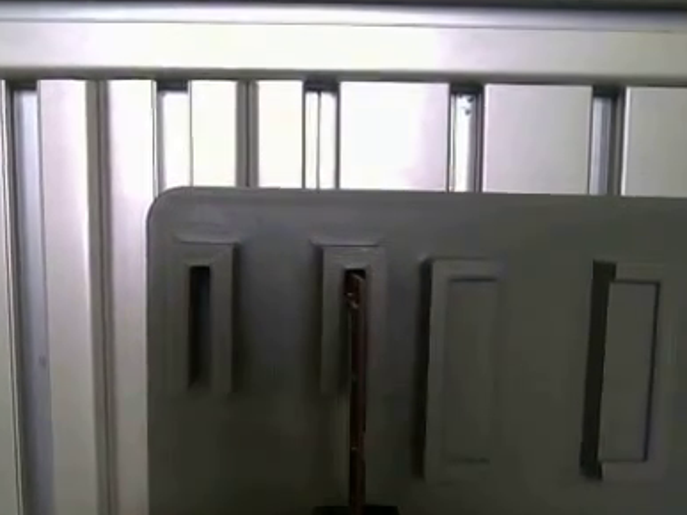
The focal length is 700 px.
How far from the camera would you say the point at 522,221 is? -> Roughly 188 millimetres.
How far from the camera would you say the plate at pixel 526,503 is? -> Roughly 192 millimetres.
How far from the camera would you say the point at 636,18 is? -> Roughly 202 millimetres.
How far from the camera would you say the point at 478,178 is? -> Roughly 197 millimetres.
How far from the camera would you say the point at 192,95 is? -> Roughly 188 millimetres.
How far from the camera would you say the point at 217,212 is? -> Roughly 179 millimetres.
